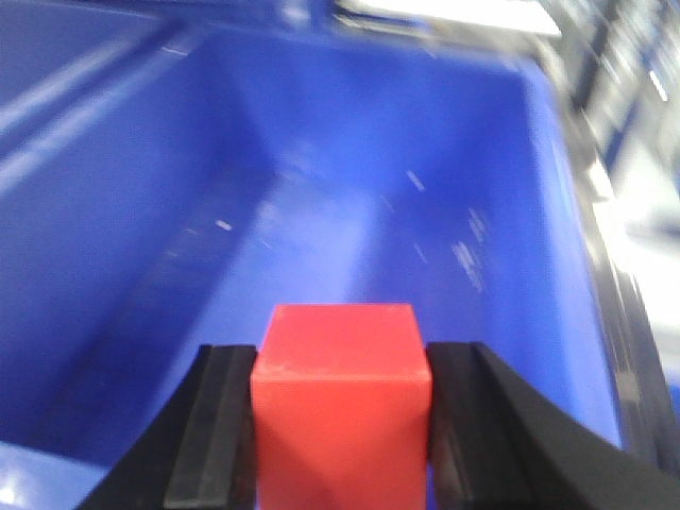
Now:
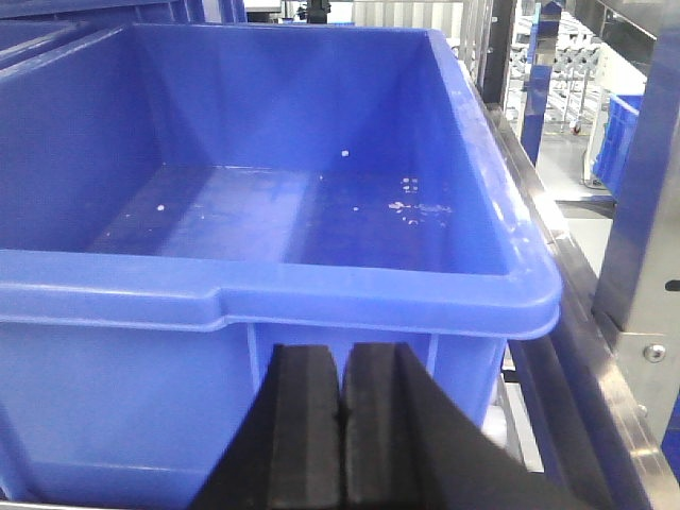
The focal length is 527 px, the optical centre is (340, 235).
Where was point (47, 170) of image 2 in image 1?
[119, 210]
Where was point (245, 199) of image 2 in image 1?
[308, 223]
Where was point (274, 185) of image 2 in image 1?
[338, 207]
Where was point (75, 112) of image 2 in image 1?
[149, 140]
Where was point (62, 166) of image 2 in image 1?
[133, 200]
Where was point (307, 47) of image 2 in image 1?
[392, 70]
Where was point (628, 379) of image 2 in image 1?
out of view
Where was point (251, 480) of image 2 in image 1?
on the gripper
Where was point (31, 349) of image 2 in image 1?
out of view
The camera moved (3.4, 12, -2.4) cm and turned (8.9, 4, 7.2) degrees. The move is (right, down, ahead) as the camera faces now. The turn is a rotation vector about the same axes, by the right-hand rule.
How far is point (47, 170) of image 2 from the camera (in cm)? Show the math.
In image 1: (119, 210)
Lens distortion: small
With the camera's turn undone = (119, 210) rotated by (-8.9, -4, -7.2) degrees = (76, 324)
Disparity in y = 324 - 170 = 154 px
Pixels from centre = 324 - 235 = 89 px
Depth = (focal length * move down - pixels from centre * move ahead) / disparity = (527 * 12 - 89 * (-2.4)) / 154 = (6324 - (-213.6)) / 154 = 6537.6 / 154 = 42.5 cm
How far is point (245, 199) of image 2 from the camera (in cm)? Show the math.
In image 1: (308, 223)
Lens distortion: small
With the camera's turn undone = (308, 223) rotated by (-8.9, -4, -7.2) degrees = (274, 312)
Disparity in y = 312 - 199 = 113 px
Pixels from centre = 312 - 235 = 77 px
Depth = (focal length * move down - pixels from centre * move ahead) / disparity = (527 * 12 - 77 * (-2.4)) / 113 = (6324 - (-184.8)) / 113 = 6508.8 / 113 = 57.6 cm
